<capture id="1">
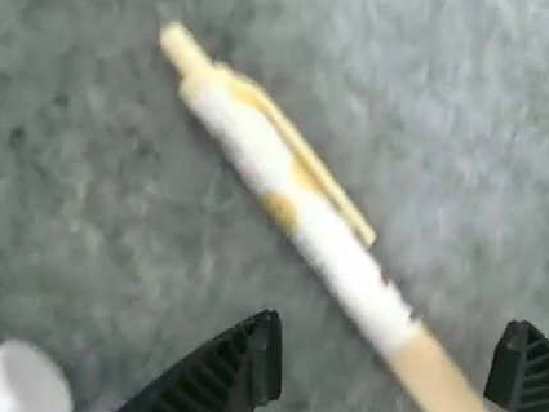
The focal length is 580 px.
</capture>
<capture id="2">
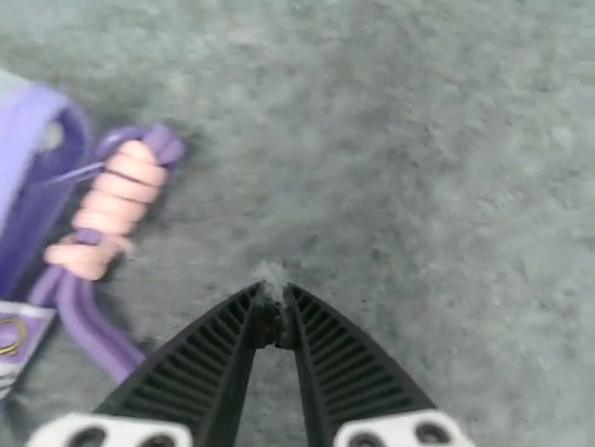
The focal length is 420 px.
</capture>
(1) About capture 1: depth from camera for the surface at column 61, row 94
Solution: ~125 mm
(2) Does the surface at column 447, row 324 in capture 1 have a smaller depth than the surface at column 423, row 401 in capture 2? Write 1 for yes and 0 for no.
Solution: 0
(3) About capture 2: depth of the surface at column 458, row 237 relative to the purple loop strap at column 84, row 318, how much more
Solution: ~24 mm
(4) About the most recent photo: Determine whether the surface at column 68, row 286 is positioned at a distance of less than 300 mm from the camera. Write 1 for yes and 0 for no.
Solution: 1
